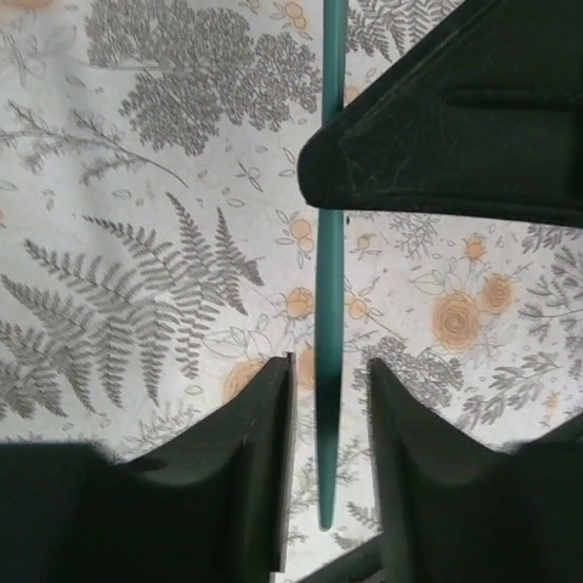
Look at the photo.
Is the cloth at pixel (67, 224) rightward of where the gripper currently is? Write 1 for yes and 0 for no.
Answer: 0
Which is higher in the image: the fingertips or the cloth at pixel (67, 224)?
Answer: the cloth at pixel (67, 224)
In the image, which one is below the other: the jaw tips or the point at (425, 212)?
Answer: the jaw tips
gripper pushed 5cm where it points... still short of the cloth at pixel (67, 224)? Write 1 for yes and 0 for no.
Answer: 1
